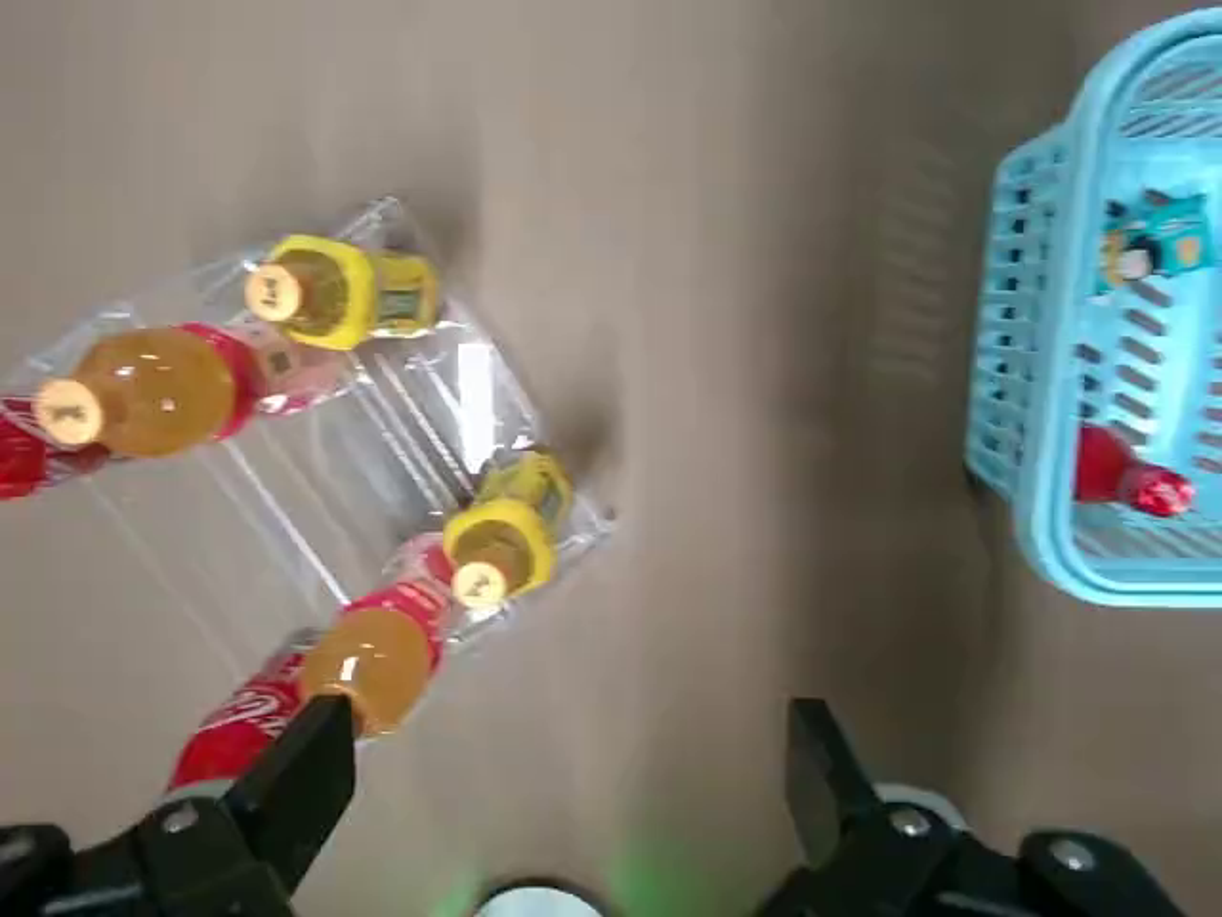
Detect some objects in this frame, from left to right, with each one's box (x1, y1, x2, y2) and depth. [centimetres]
red soda bottle: [0, 397, 111, 501], 35.2 cm
clear plastic container: [2, 199, 609, 632], 63.2 cm
orange juice bottle: [34, 329, 239, 457], 34.1 cm
red soda bottle: [164, 629, 321, 800], 39.2 cm
yellow bottle: [244, 235, 439, 350], 39.9 cm
orange juice bottle: [298, 539, 451, 737], 39.6 cm
yellow bottle: [443, 449, 573, 608], 43.1 cm
blue plastic basket: [966, 8, 1222, 608], 41.1 cm
red soda bottle: [1075, 424, 1195, 518], 46.1 cm

